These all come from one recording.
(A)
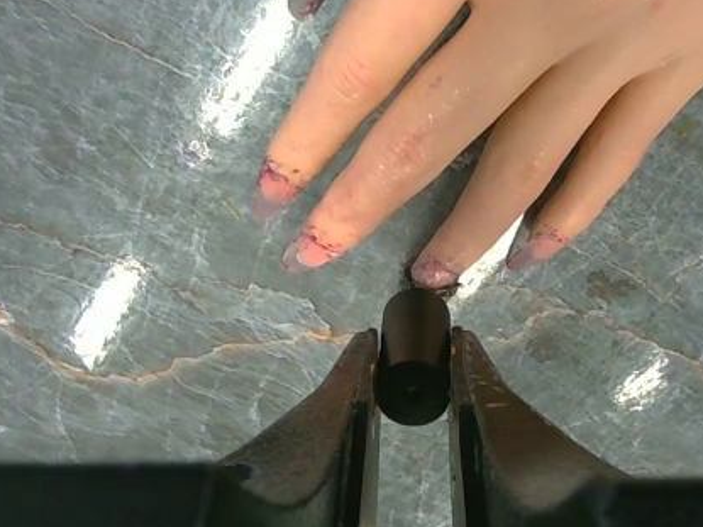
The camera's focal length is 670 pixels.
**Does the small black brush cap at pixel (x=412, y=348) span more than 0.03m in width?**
No

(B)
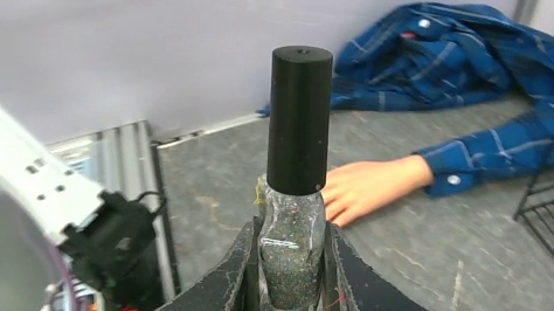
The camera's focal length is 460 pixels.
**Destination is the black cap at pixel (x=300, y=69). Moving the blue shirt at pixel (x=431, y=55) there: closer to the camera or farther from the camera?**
Closer

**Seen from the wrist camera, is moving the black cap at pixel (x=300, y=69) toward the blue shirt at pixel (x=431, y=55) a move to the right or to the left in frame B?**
Right

